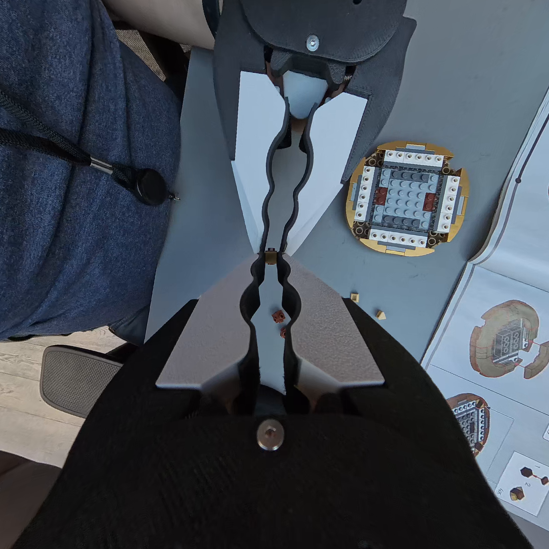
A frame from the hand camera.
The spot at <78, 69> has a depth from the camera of 15.5 cm.
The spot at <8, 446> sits 111.5 cm from the camera.
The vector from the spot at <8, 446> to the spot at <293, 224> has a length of 183.8 cm.
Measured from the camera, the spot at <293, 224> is 14.2 cm away.
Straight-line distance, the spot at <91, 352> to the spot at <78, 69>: 33.9 cm.
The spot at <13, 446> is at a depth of 111.3 cm.
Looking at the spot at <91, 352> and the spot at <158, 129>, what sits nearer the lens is the spot at <158, 129>.
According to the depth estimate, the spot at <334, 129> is 12.1 cm from the camera.
